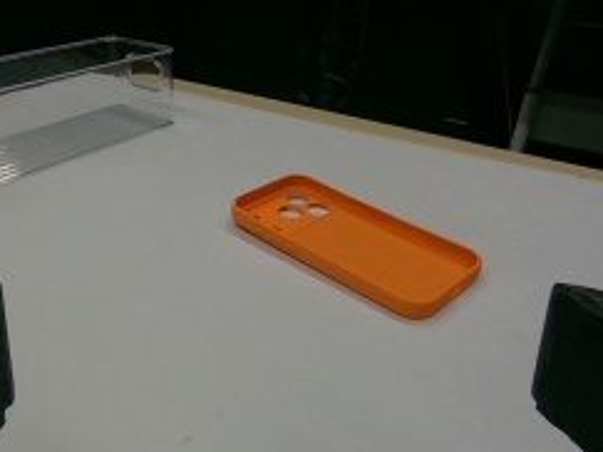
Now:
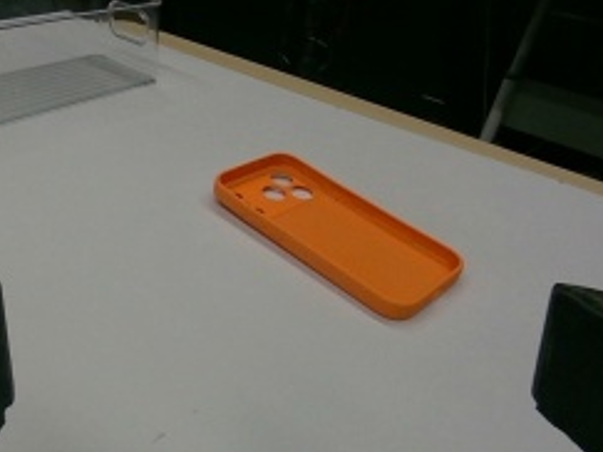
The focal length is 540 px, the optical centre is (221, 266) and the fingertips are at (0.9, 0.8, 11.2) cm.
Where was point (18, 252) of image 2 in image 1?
[46, 282]
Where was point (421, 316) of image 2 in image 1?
[442, 313]
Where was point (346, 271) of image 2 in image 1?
[362, 276]
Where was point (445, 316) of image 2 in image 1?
[466, 312]
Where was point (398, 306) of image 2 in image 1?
[417, 305]
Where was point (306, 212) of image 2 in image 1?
[322, 226]
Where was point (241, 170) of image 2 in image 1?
[257, 193]
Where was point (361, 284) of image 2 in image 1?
[378, 287]
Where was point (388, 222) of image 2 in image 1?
[403, 228]
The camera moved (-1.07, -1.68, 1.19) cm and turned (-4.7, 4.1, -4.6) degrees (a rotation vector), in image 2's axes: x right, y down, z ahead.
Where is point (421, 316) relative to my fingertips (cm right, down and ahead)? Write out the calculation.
Match in image 1: (442, 313)
Lens distortion: small
With the camera's turn undone = (442, 313) rotated by (4.7, -4.1, 4.6) degrees = (395, 283)
Disparity in y = 283 - 316 = -33 px
Pixels from centre = 283 - 266 = 17 px
Depth = (focal length · move down - pixels from centre · move ahead) / disparity = (540 · (-1.68) - 17 · 1.19) / (-33) = (-907.2 - 20.23) / (-33) = -927.43 / (-33) = 28.1 cm
Right of the camera = (x - centre x) · depth / focal length = (421 - 221) · 28.1 / 540 = 10.4 cm
Down from the camera = (y - centre y) · depth / focal length = (316 - 266) · 28.1 / 540 = 2.6 cm
From the fingertips = (right, down, depth) - fingertips = (10.4, 2.6, 28.1) - (0.9, 0.8, 11.2) = (9.5, 1.8, 16.9) cm
Is that point where the fingertips would close? no
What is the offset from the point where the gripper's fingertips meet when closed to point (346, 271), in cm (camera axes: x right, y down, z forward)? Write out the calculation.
Match in image 1: (362, 276)
Lens distortion: small
With the camera's turn undone = (362, 276) rotated by (4.7, -4.1, 4.6) degrees = (322, 241)
Disparity in y = 241 - 271 = -30 px
Pixels from centre = 241 - 266 = -25 px
Depth = (focal length · move down - pixels from centre · move ahead) / disparity = (540 · (-1.68) - (-25) · 1.19) / (-30) = (-907.2 - (-29.75)) / (-30) = -877.45 / (-30) = 29.2 cm
Right of the camera = (x - centre x) · depth / focal length = (346 - 221) · 29.2 / 540 = 6.8 cm
Down from the camera = (y - centre y) · depth / focal length = (271 - 266) · 29.2 / 540 = 0.3 cm
From the fingertips = (right, down, depth) - fingertips = (6.8, 0.3, 29.2) - (0.9, 0.8, 11.2) = (5.9, -0.5, 18.0) cm
Is that point where the fingertips would close? no
